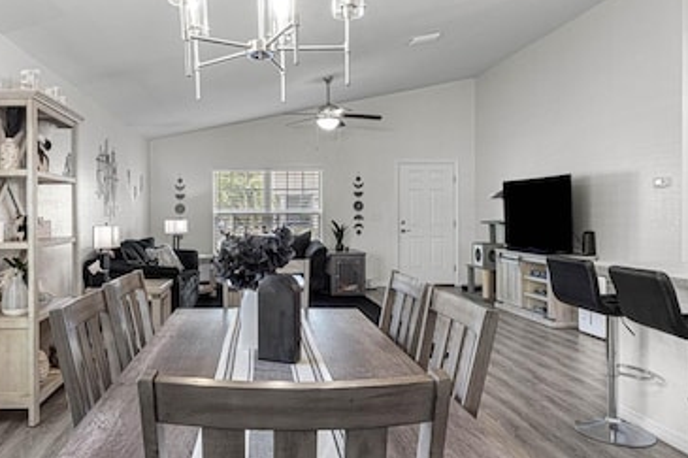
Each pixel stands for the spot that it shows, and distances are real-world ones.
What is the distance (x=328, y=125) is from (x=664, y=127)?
3409mm

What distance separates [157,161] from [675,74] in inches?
274

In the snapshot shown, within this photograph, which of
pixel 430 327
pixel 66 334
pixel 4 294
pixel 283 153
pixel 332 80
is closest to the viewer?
pixel 66 334

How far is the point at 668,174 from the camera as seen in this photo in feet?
17.4

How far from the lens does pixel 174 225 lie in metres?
7.67

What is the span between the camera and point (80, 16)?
10.6 feet

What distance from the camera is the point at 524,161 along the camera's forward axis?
25.8 feet

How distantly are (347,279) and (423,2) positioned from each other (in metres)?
4.66

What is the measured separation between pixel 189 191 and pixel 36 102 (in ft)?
19.8

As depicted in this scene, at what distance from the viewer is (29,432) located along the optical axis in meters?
2.98

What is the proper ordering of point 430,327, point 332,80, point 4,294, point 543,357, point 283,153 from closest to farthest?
point 430,327
point 4,294
point 543,357
point 332,80
point 283,153

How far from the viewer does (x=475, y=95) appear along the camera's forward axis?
31.4 feet

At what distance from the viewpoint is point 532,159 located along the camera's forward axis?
25.1 ft

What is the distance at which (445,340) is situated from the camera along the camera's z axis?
77.0 inches

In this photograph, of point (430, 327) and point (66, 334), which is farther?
point (430, 327)

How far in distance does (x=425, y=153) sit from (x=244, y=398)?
29.5ft

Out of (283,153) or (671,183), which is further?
(283,153)

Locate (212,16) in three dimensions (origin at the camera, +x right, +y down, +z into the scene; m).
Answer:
(-0.91, -1.46, 3.69)

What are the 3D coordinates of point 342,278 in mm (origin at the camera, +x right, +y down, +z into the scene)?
(-89, 729, 8556)

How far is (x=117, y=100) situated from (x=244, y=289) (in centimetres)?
473

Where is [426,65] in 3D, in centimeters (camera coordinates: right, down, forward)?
(103, -217, 763)

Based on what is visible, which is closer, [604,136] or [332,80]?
[604,136]

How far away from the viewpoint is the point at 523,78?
308 inches
